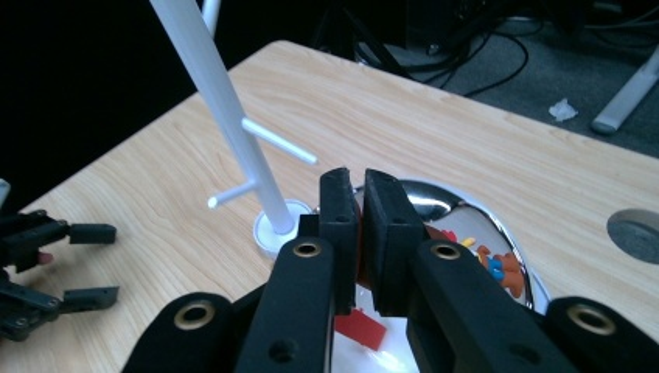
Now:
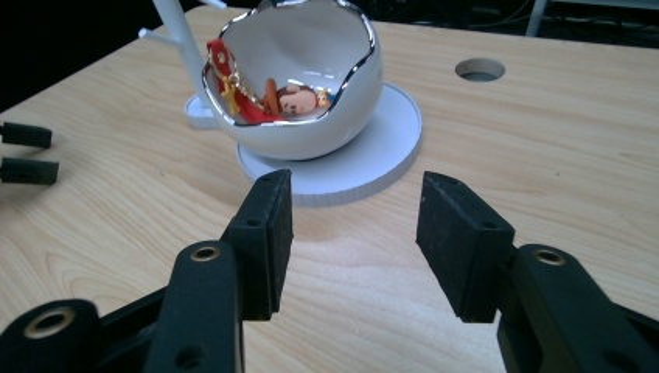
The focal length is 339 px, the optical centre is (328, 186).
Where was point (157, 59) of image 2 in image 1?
hidden
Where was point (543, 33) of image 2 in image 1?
out of view
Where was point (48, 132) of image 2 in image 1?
[113, 230]
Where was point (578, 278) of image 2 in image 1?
on the gripper
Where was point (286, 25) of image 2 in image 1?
hidden
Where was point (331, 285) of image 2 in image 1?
out of view
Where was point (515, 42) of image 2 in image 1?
out of view
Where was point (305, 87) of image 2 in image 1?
hidden
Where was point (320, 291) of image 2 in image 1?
out of view
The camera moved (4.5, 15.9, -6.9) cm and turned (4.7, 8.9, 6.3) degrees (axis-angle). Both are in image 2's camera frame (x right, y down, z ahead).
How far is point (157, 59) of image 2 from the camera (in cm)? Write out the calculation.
Same point in image 1: hidden, so can't triangulate
Depth ≈ 50.1 cm
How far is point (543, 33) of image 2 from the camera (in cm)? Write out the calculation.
Same point in image 1: out of view, so can't triangulate
Depth ≈ 160.3 cm
